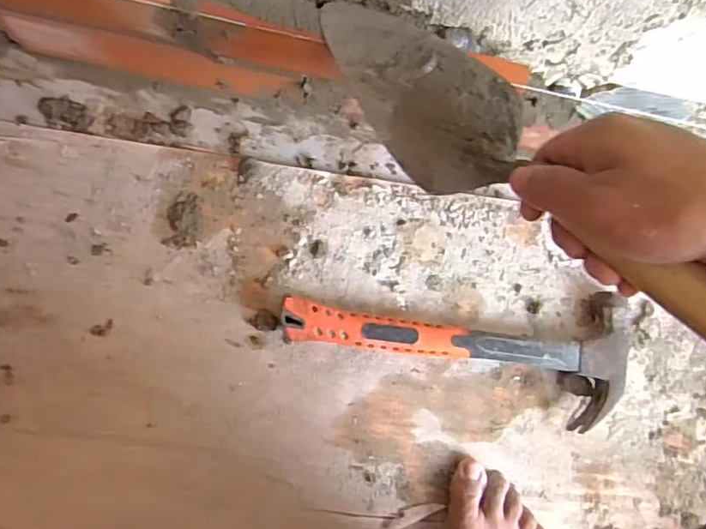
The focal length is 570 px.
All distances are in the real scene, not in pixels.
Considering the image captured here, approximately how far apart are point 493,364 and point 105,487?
34.6 cm

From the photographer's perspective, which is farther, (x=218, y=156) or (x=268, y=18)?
(x=218, y=156)

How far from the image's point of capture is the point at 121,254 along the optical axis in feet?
1.57

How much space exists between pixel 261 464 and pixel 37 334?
21.1 centimetres

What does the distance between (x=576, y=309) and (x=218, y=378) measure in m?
0.33

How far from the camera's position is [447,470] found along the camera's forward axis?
0.51 metres

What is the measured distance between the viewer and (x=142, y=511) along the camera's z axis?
1.563ft

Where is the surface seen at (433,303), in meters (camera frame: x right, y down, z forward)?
(0.073, 0.036, 0.513)

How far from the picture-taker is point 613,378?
49.0cm

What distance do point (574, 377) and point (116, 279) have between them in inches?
16.16

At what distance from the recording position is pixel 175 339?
483 millimetres

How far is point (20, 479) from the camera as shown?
18.28 inches

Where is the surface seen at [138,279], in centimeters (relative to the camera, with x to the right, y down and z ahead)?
(-17.8, 1.2, 47.9)

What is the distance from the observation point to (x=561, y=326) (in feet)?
1.73

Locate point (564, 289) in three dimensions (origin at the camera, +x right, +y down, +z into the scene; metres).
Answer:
(0.199, 0.023, 0.527)

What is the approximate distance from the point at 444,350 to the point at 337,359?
94mm

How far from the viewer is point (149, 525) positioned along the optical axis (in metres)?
0.48

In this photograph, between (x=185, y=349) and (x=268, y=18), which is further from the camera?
(x=185, y=349)

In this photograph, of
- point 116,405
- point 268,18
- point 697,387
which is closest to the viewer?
point 268,18

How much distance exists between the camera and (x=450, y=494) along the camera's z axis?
0.49m

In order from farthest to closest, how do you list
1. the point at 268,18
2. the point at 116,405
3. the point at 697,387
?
1. the point at 697,387
2. the point at 116,405
3. the point at 268,18

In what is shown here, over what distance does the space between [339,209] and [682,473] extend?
16.12 inches
